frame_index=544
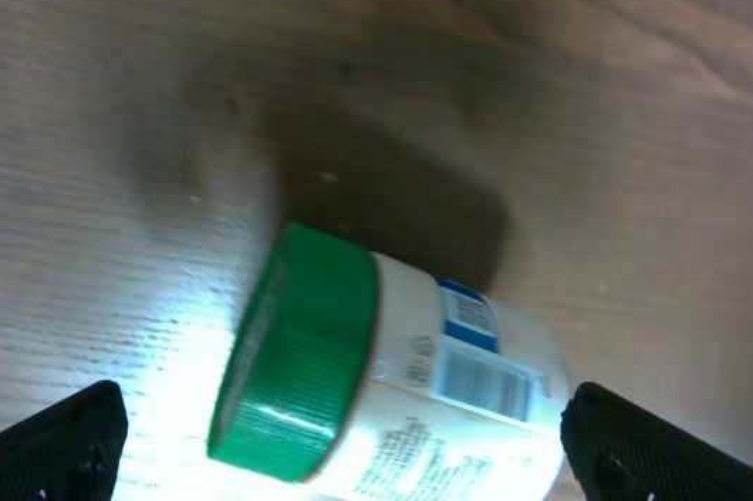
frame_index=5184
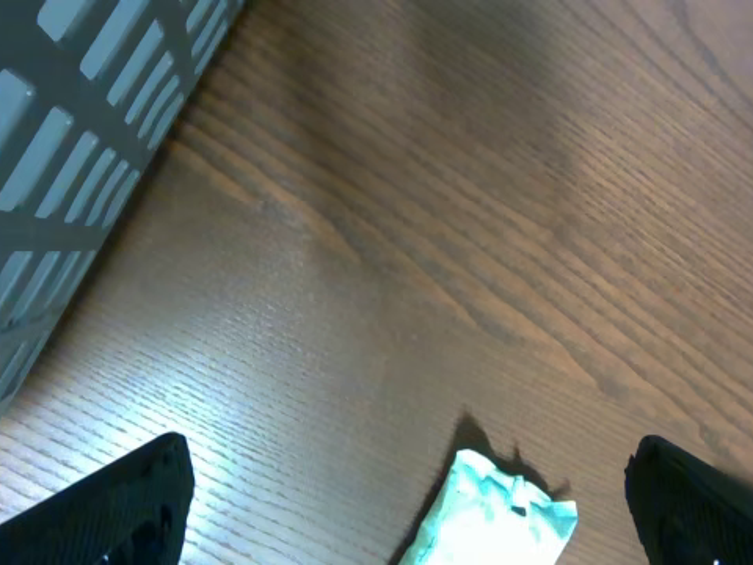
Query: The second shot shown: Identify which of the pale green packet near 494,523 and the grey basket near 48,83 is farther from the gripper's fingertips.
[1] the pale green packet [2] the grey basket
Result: 1
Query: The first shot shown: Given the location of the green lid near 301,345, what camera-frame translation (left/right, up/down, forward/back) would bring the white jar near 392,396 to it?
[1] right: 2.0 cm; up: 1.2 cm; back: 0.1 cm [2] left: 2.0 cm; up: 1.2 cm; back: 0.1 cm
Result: 2
